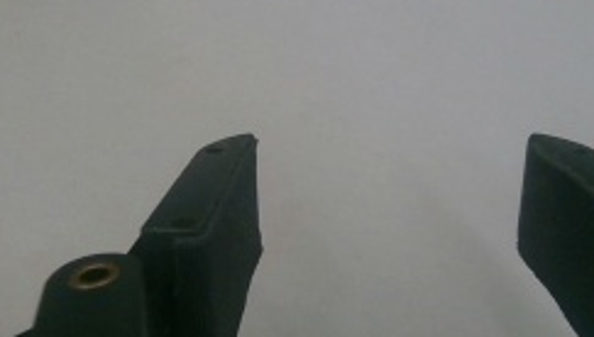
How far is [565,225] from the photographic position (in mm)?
83

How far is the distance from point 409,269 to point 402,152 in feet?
0.164

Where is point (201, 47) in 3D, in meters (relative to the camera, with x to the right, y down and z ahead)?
(-0.042, -0.055, 0.239)

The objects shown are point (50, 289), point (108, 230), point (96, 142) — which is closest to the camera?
point (50, 289)

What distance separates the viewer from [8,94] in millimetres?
218

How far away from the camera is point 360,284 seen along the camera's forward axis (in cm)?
17.4

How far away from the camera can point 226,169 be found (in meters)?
0.087

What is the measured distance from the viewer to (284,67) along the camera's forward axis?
233mm

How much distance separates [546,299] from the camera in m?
0.172

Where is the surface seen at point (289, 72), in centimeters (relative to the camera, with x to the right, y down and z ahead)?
(-0.3, -4.2, 23.1)

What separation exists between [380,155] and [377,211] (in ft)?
0.086

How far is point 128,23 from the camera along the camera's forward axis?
0.247 meters

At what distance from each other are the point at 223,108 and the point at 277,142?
0.093ft

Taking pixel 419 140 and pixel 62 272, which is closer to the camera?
pixel 62 272

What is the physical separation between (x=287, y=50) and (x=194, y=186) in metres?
0.168

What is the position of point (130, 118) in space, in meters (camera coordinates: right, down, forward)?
(-0.065, -0.020, 0.212)

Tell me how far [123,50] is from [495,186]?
0.547 ft

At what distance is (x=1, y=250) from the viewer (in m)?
0.177

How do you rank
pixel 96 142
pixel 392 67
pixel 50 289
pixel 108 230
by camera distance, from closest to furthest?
pixel 50 289 → pixel 108 230 → pixel 96 142 → pixel 392 67

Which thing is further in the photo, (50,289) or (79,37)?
(79,37)

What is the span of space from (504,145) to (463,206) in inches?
1.47

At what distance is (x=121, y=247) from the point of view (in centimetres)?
17.9

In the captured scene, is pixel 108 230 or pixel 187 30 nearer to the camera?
pixel 108 230
